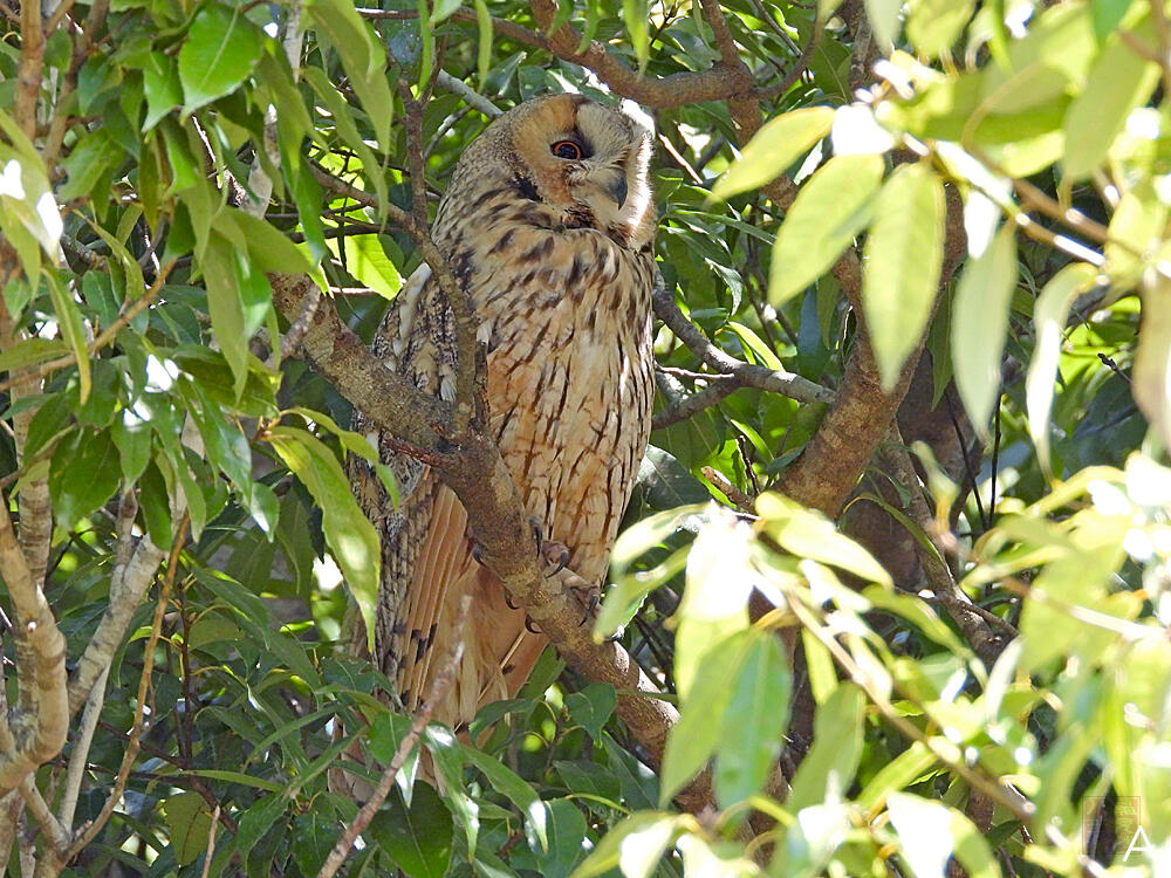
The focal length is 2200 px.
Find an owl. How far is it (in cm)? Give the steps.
Position in the image: (543, 385)
Opposite edges: (445, 722), (586, 100)
Apparent size = sqrt((586 - 445)^2 + (722 - 100)^2) = 638 px
Real size: about 37.7 cm
Depth = focal length * real size / apparent size = 2200 * 37.7 / 638 = 130.0 cm
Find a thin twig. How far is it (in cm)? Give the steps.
Position in the image: (138, 705)
Opposite edges: (68, 859), (187, 515)
Apparent size = sqrt((187 - 68)^2 + (859 - 515)^2) = 364 px
Real size: about 15.6 cm
Depth = focal length * real size / apparent size = 2200 * 15.6 / 364 = 94.3 cm
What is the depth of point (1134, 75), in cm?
65.8
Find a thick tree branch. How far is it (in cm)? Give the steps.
Position in the image: (485, 509)
Opposite edges: (288, 275), (710, 800)
Apparent size = sqrt((710 - 288)^2 + (800 - 275)^2) = 674 px
Real size: about 32.8 cm
Depth = focal length * real size / apparent size = 2200 * 32.8 / 674 = 107.1 cm
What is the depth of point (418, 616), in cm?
130.8
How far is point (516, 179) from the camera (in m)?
1.325
